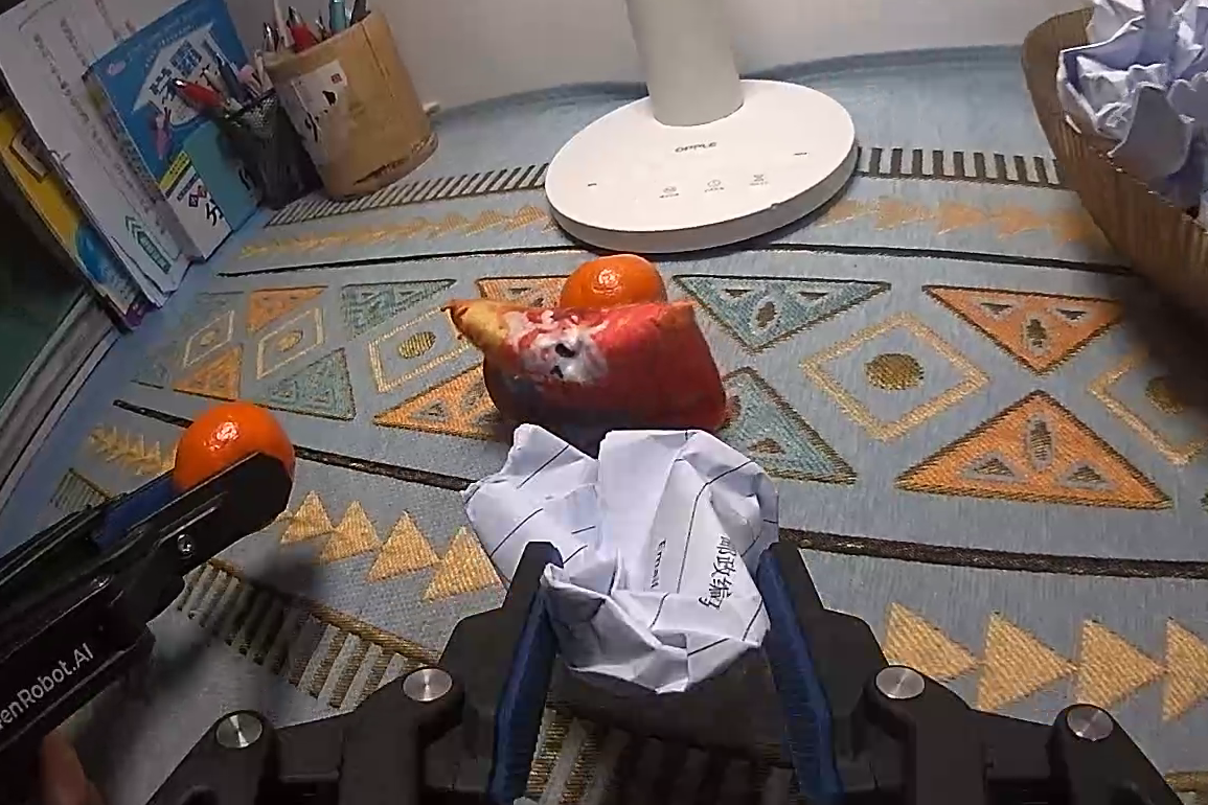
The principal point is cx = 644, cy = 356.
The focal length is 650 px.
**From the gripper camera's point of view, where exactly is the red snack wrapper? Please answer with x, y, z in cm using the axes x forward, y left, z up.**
[17.5, 0.9, 0.9]

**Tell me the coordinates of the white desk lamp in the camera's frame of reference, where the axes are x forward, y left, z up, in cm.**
[29.1, -3.1, 11.4]

